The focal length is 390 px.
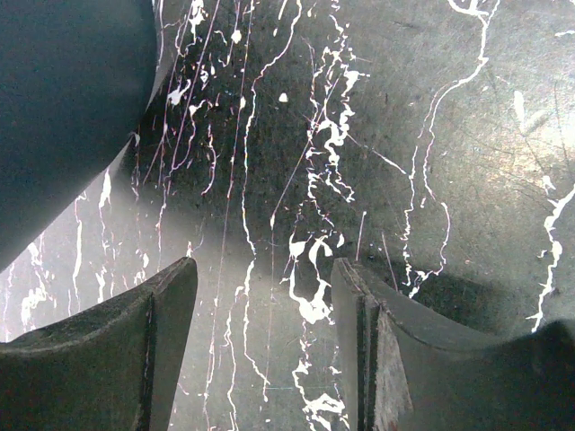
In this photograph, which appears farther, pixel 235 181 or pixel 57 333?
pixel 235 181

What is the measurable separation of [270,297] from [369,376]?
0.11 metres

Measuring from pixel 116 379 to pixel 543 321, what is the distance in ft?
0.44

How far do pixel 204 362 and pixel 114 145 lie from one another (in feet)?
0.46

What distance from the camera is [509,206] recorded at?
136mm

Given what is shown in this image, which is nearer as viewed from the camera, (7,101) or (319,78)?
(7,101)

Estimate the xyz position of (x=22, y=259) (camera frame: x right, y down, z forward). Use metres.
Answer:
(-0.264, 0.043, 0.382)

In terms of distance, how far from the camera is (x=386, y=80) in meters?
0.16

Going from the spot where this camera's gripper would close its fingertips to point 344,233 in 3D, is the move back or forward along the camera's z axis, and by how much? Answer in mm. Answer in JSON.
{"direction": "forward", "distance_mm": 26}

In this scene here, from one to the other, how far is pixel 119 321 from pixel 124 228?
0.21 metres

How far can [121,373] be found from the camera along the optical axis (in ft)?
0.25

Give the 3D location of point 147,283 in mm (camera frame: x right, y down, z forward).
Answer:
(-39, 19, 107)

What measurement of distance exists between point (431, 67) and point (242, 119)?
0.324 feet

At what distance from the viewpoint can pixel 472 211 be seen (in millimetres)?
143

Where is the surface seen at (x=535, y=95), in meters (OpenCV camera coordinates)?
(0.084, -0.040, 0.131)

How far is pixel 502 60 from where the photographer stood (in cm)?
13.6

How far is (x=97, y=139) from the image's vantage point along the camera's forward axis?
8.03 inches

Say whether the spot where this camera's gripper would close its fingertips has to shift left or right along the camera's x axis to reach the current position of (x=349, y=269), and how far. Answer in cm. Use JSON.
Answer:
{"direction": "right", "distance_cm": 2.8}

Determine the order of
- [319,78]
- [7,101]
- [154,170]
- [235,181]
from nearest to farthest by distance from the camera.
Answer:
[7,101], [319,78], [235,181], [154,170]

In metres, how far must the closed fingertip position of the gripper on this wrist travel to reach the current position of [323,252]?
0.04

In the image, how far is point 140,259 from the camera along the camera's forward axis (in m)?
0.27

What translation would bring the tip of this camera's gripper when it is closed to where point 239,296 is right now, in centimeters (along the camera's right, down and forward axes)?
(-1.7, 2.6, 6.4)

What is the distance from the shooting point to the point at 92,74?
18.1 cm

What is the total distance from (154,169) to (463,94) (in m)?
0.19

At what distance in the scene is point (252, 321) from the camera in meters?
0.21

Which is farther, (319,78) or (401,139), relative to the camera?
(319,78)

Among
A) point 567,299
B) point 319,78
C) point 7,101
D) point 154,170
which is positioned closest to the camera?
point 567,299
